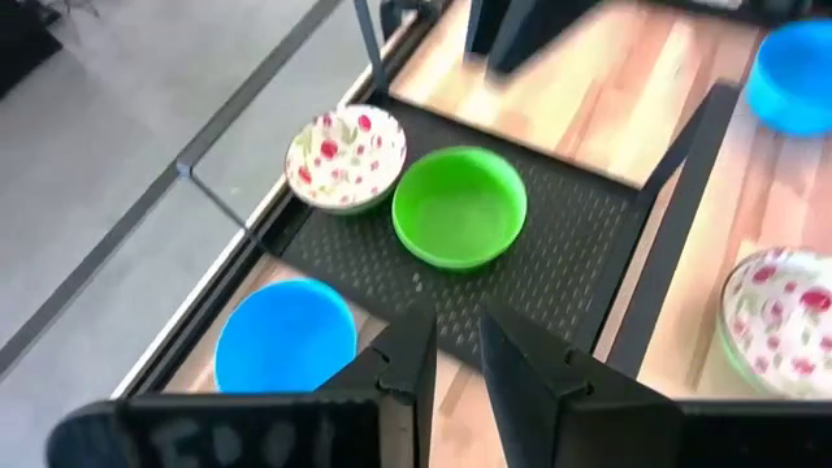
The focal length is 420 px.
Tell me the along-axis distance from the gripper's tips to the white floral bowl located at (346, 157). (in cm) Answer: 35.2 cm
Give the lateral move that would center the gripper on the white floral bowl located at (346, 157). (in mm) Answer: left 89 mm
